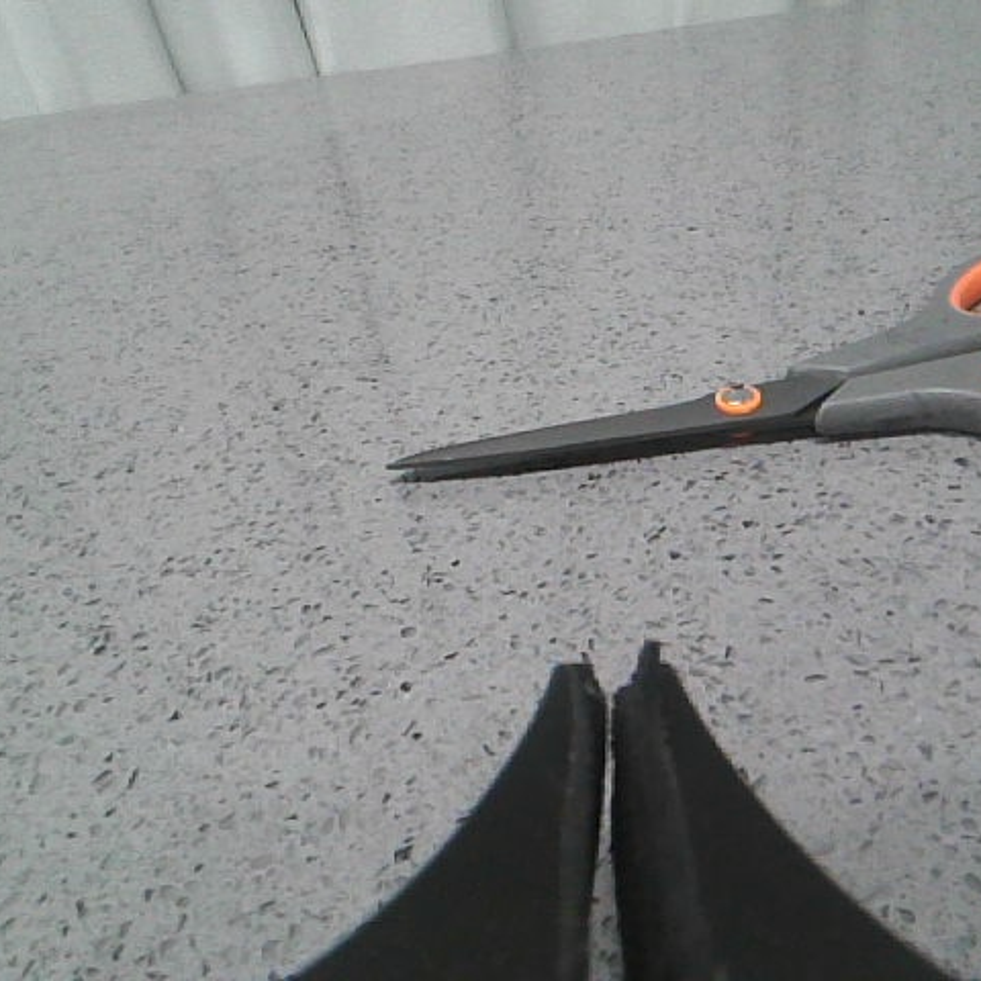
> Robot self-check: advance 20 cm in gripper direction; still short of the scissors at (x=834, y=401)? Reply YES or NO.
NO
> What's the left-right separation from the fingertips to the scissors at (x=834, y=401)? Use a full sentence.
Compared with the fingertips, the scissors at (x=834, y=401) sits off to the side by 5.2 cm right.
